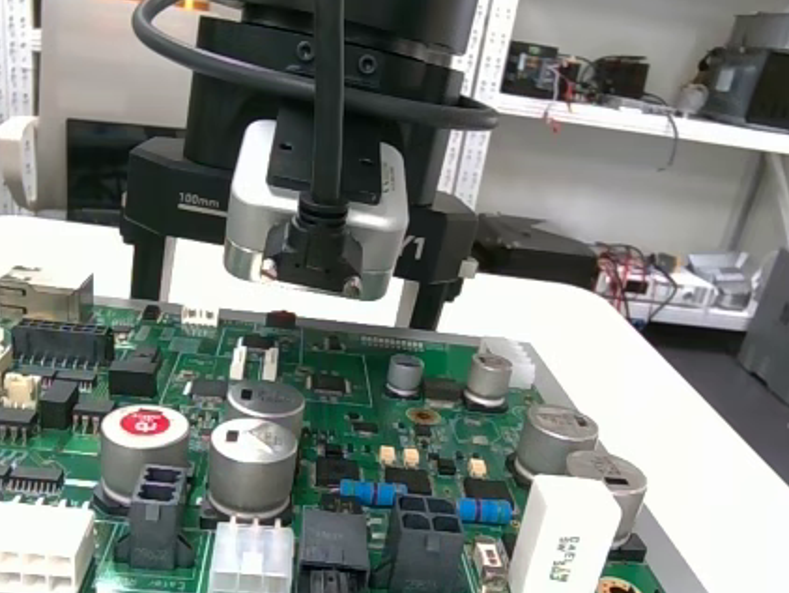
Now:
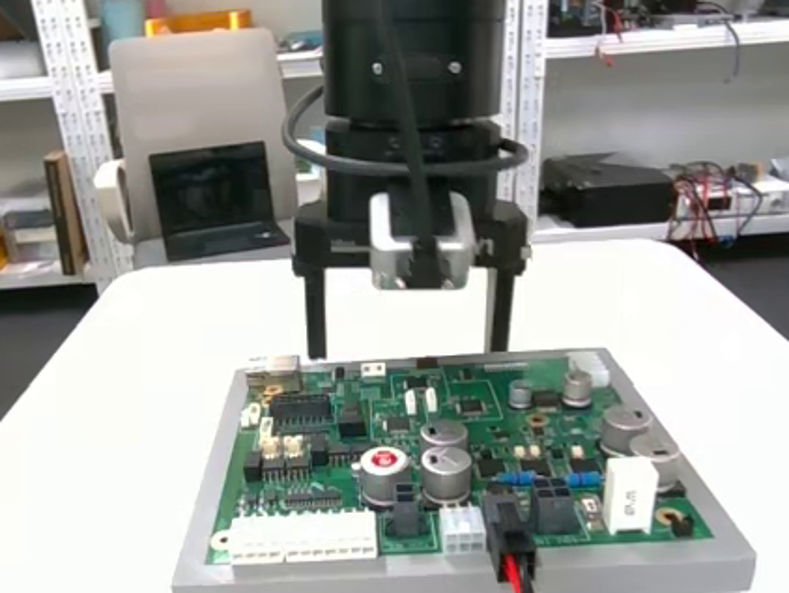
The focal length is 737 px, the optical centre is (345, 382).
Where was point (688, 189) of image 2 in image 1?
[610, 268]
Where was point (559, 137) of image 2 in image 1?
[496, 196]
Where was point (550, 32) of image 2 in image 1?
[504, 87]
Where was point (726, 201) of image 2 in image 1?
[643, 285]
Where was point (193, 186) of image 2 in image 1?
[110, 162]
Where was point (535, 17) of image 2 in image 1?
[492, 69]
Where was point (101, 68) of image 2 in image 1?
[38, 24]
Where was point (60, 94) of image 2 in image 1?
out of view
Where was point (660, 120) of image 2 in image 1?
[596, 198]
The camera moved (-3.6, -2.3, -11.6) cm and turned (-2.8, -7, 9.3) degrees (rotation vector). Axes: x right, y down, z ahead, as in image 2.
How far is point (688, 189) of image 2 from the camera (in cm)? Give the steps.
Same point in image 1: (610, 268)
Lens distortion: small
Without the rotation = (610, 268) rotated by (2.8, 7, -9.3) degrees = (693, 172)
Parallax in y = 172 - 189 = -17 px
Pixels from centre = 172 - 382 = -210 px
Depth = (focal length × move down - pixels from centre × move ahead) / parallax = (737 × (-2.3) - (-210) × (-11.6)) / (-17) = (-1695.1 - 2436) / (-17) = -4131.1 / (-17) = 243.0 cm
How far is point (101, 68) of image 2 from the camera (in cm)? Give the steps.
Same point in image 1: (38, 24)
Lens distortion: small
Without the rotation = (38, 24) rotated by (2.8, 7, -9.3) degrees = (79, 43)
Parallax in y = 43 - 68 = -25 px
Pixels from centre = 43 - 382 = -339 px
Depth = (focal length × move down - pixels from centre × move ahead) / parallax = (737 × (-2.3) - (-339) × (-11.6)) / (-25) = (-1695.1 - 3932.4) / (-25) = -5627.5 / (-25) = 225.1 cm
